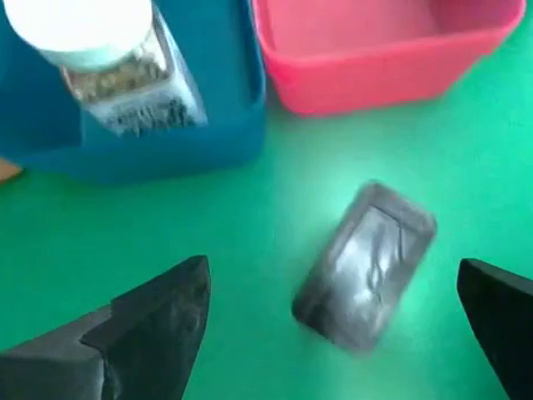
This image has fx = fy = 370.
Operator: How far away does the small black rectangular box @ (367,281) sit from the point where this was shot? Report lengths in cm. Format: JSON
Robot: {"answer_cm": 12.9}
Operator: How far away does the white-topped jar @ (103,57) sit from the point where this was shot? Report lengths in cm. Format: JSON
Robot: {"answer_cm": 12.7}
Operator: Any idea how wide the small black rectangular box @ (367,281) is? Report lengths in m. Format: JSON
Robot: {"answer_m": 0.031}
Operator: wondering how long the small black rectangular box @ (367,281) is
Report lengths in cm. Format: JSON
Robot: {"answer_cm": 5.6}
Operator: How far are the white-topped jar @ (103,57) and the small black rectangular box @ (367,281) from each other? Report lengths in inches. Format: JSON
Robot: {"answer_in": 4.7}
